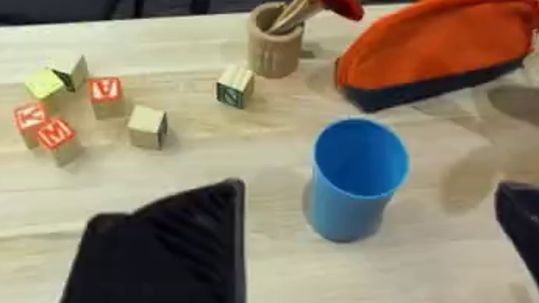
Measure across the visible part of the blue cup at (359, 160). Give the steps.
Actual size ≈ 11.0 cm
Opposite edges: (347, 240), (367, 118)
Size in pixels = sqrt((367 - 347)^2 + (240 - 118)^2) = 124 px
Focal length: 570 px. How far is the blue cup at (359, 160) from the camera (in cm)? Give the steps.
Distance = focal length * actual size / size in pixels = 570 * 11.0 / 124 = 50.6 cm
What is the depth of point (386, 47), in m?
0.566
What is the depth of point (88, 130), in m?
0.583
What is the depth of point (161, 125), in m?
0.560
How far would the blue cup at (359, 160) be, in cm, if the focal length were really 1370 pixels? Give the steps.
Distance = focal length * actual size / size in pixels = 1370 * 11.0 / 124 = 121.5 cm
